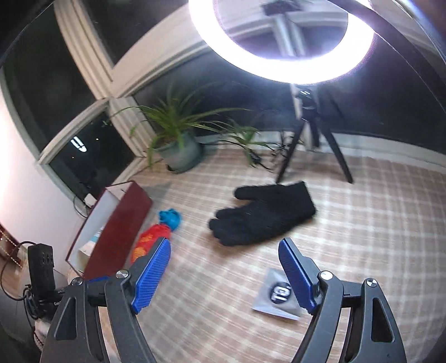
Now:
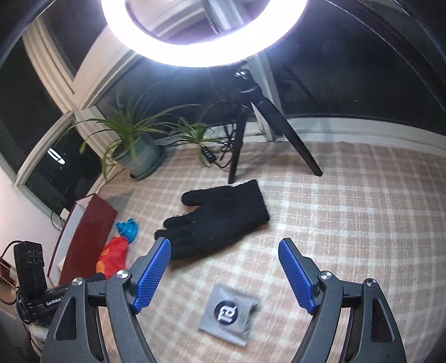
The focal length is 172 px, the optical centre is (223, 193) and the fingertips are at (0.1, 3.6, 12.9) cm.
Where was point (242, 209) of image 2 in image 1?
[292, 205]
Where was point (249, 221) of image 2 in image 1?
[299, 215]
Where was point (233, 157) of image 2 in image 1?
[285, 161]
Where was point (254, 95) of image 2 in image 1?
[312, 112]
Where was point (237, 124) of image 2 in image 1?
[295, 133]
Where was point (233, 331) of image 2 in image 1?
[287, 308]
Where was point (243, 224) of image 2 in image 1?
[293, 217]
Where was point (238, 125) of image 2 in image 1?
[296, 134]
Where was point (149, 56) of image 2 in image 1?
[229, 60]
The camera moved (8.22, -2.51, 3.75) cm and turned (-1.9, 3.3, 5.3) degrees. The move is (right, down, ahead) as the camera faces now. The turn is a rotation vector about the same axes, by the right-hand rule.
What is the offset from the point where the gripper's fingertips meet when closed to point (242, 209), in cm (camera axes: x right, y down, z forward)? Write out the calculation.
In image 1: (292, 205)
Lens distortion: too large to triangulate
Depth ≈ 25.0 cm
Right of the camera = (x - centre x) × depth / focal length = (242 - 223) × 25.0 / 172 = 2.8 cm
Down from the camera = (y - centre y) × depth / focal length = (209 - 193) × 25.0 / 172 = 2.3 cm
Offset = (right, down, depth) - fingertips = (2.8, 2.3, 25.0) - (0.1, 3.6, 12.9) = (2.7, -1.3, 12.1) cm
Would closing now pinch that exact spot? no
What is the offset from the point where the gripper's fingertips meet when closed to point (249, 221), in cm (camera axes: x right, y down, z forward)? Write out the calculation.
In image 1: (299, 215)
Lens distortion: too large to triangulate
Depth ≈ 24.3 cm
Right of the camera = (x - centre x) × depth / focal length = (249 - 223) × 24.3 / 172 = 3.7 cm
Down from the camera = (y - centre y) × depth / focal length = (221 - 193) × 24.3 / 172 = 4.0 cm
Offset = (right, down, depth) - fingertips = (3.7, 4.0, 24.3) - (0.1, 3.6, 12.9) = (3.6, 0.4, 11.4) cm
Would closing now pinch that exact spot? no
